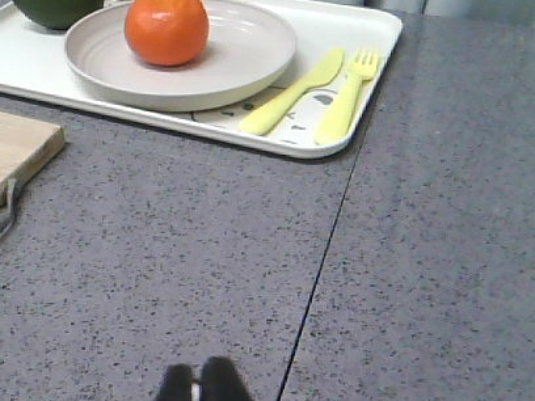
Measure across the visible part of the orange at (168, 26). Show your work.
Real size ≈ 7.0 cm
Edge pixels: (125, 26), (209, 26)
Size in the image = 209 - 125 = 84 px
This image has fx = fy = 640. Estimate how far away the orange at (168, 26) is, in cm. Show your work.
Distance from the camera = focal length × real size / size in the image = 640 × 7.0 / 84 = 53.3 cm
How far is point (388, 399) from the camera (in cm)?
30.8
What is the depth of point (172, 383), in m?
0.104
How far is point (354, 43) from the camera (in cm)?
59.9
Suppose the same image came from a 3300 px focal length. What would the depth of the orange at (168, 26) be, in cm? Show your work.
Distance from the camera = focal length × real size / size in the image = 3300 × 7.0 / 84 = 275.0 cm
